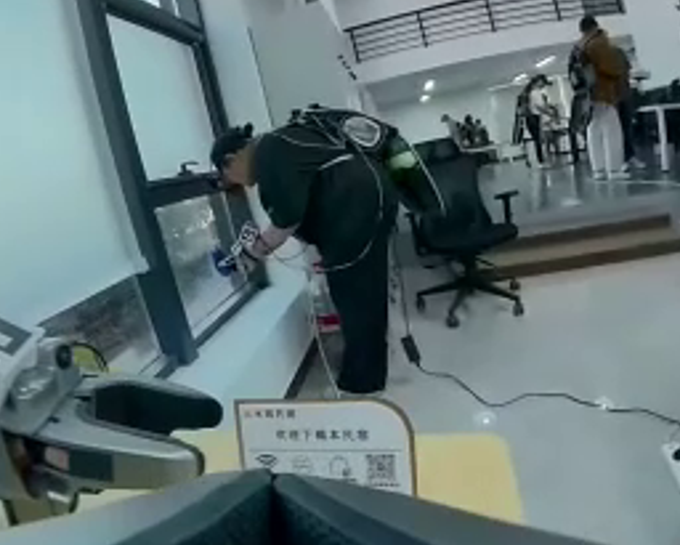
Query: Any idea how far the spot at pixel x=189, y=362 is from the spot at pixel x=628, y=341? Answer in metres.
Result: approximately 1.91 m
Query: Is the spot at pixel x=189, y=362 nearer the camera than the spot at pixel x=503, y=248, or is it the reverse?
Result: the spot at pixel x=189, y=362
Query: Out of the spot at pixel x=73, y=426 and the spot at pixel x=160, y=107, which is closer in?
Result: the spot at pixel x=73, y=426
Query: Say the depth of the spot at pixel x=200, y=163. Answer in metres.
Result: approximately 1.90 m
